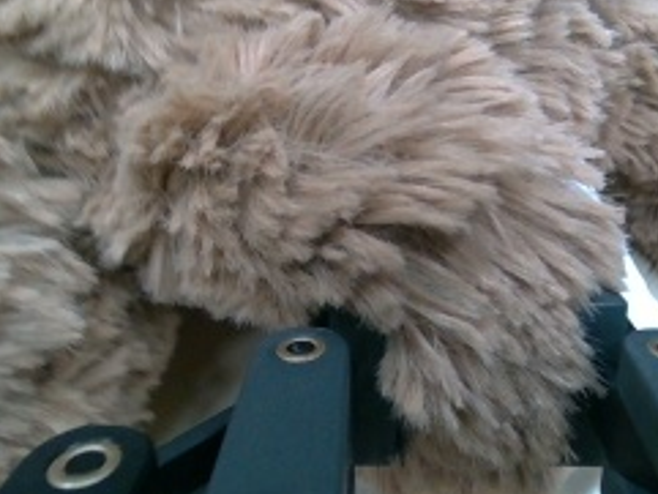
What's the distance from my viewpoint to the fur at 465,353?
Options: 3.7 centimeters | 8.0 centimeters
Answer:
8.0 centimeters
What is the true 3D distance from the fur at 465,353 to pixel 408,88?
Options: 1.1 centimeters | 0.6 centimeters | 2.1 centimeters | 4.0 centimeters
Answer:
4.0 centimeters
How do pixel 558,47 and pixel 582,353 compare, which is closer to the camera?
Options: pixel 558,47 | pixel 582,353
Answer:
pixel 582,353
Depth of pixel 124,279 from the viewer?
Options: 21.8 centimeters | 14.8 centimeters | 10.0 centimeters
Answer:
10.0 centimeters
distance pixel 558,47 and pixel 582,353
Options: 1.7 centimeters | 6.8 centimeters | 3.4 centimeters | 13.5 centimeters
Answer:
6.8 centimeters
